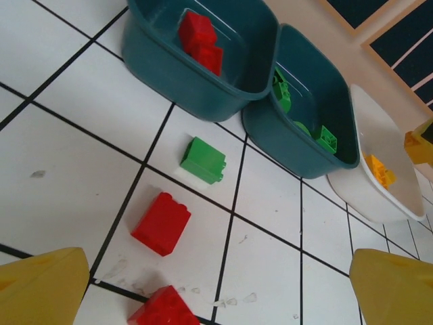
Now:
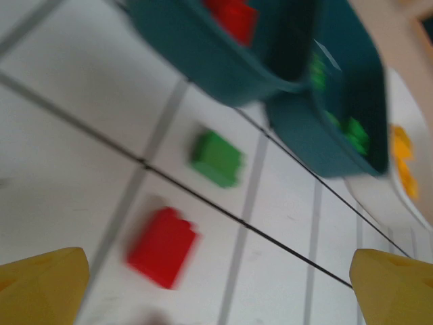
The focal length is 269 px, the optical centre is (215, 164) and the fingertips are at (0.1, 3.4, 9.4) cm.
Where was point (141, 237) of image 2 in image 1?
[143, 214]
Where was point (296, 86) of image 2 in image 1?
[259, 94]
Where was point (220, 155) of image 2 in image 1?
[203, 154]
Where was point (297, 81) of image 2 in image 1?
[260, 92]
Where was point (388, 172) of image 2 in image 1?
[358, 163]
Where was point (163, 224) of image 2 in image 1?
[160, 202]
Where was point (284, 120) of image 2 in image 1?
[257, 128]
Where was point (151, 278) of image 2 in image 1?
[152, 246]
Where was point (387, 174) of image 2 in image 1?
[358, 165]
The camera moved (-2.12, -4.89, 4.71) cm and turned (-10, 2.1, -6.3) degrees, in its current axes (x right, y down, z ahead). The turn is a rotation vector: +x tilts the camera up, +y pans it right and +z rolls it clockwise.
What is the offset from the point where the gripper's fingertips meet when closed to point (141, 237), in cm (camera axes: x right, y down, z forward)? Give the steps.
Same point in image 1: (143, 214)
Lens distortion: small
With the camera's turn undone = (143, 214) rotated by (10, -2.1, 6.3) degrees = (131, 158)
Shift in y = 158 − 237 = -79 px
Pixels from centre = 158 − 164 = -6 px
Depth = (focal length × move down − pixels from centre × move ahead) ÷ shift = (269 × (-4.89) − (-6) × 4.71) ÷ (-79) = (-1315.41 − (-28.26)) ÷ (-79) = -1287.15 ÷ (-79) = 16.3 cm
Right of the camera = (x − centre x) × depth ÷ focal length = (141 − 215) × 16.3 ÷ 269 = -4.5 cm
Down from the camera = (y − centre y) × depth ÷ focal length = (237 − 164) × 16.3 ÷ 269 = 4.4 cm
From the fingertips = (right, down, depth) − fingertips = (-4.5, 4.4, 16.3) − (0.1, 3.4, 9.4) = (-4.6, 1.0, 6.9) cm
Between the fingers? no
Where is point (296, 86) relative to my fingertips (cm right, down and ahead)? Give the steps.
Same point in image 1: (259, 94)
Lens distortion: small
With the camera's turn undone = (259, 94) rotated by (10, -2.1, 6.3) degrees = (262, 47)
Shift in y = 47 − 86 = -39 px
Pixels from centre = 47 − 164 = -117 px
Depth = (focal length × move down − pixels from centre × move ahead) ÷ shift = (269 × (-4.89) − (-117) × 4.71) ÷ (-39) = (-1315.41 − (-551.07)) ÷ (-39) = -764.34 ÷ (-39) = 19.6 cm
Right of the camera = (x − centre x) × depth ÷ focal length = (296 − 215) × 19.6 ÷ 269 = 5.9 cm
Down from the camera = (y − centre y) × depth ÷ focal length = (86 − 164) × 19.6 ÷ 269 = -5.7 cm
From the fingertips = (right, down, depth) − fingertips = (5.9, -5.7, 19.6) − (0.1, 3.4, 9.4) = (5.8, -9.1, 10.2) cm
Between the fingers? no
